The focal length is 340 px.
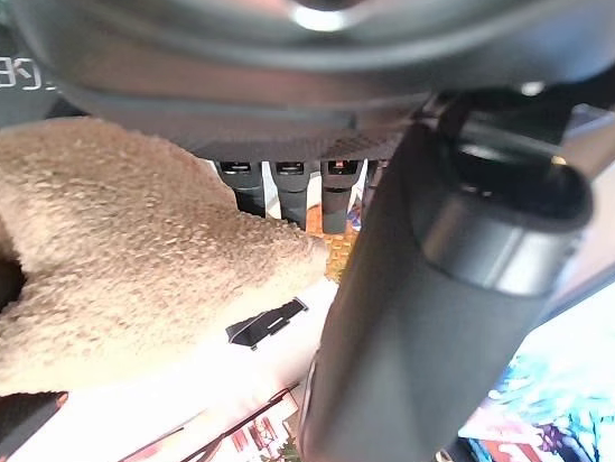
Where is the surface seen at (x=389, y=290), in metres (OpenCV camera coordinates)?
(0.015, 0.011, 0.062)

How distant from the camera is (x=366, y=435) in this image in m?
0.077

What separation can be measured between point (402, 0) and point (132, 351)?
0.349 ft

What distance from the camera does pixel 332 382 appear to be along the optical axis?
3.16 inches

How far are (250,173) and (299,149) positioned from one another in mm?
26

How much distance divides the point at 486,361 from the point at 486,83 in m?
0.049

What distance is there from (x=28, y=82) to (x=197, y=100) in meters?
0.270

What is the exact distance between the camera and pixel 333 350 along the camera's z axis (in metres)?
0.079

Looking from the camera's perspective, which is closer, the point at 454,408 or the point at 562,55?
the point at 562,55

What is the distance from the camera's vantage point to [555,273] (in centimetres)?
5.5

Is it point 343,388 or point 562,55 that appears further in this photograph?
point 343,388

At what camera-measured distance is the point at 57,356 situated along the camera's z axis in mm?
98

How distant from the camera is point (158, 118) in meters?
0.064

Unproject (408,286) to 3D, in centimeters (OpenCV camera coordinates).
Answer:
(1.8, 1.0, 5.9)

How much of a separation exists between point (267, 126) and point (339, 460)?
8.5 cm

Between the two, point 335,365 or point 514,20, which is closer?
point 514,20

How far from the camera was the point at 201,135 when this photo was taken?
0.229 feet

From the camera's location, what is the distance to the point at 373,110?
0.060 metres

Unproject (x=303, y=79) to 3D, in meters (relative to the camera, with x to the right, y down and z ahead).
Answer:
(-0.001, -0.024, 0.054)

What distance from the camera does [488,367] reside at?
6.4 centimetres

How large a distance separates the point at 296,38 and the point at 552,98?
0.039m
